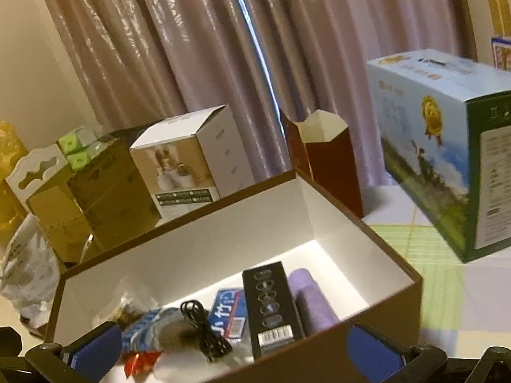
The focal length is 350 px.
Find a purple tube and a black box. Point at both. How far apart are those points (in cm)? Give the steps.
Purple tube: at (317, 313), depth: about 35.5 cm
Black box: at (276, 326), depth: about 28.4 cm
Offset in the image plane: about 5.3 cm
Depth offset = 35.5 - 28.4 = 7.1 cm
Distance = sqrt(offset in the image plane^2 + depth offset^2) = sqrt(5.3^2 + 7.1^2) = 8.9 cm
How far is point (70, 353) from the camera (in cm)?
8.8
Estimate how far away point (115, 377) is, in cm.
39.7
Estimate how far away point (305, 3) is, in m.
0.999
